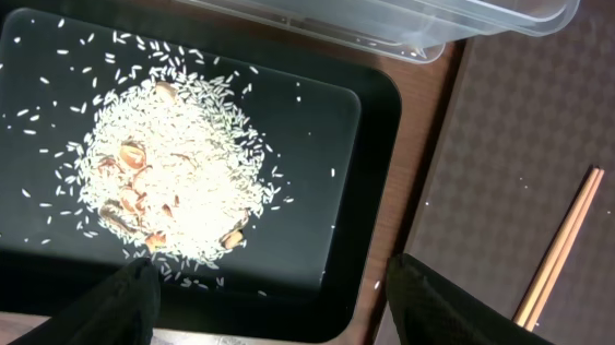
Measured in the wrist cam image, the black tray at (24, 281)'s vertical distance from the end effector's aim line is 0.11 metres down.
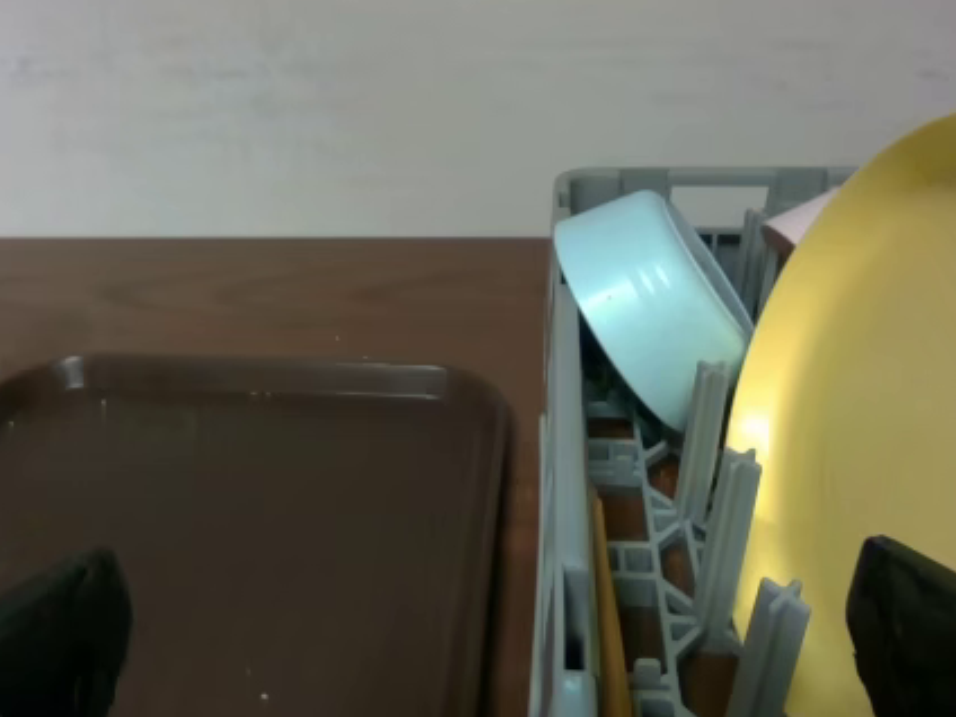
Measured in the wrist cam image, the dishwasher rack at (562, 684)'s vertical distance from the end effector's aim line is 0.07 metres down.
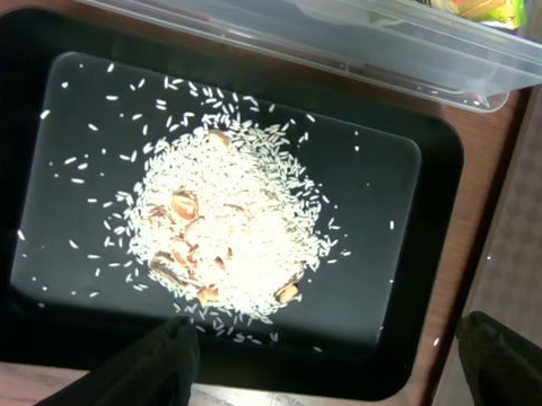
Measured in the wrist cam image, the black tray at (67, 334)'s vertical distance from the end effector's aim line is 0.10 metres down.
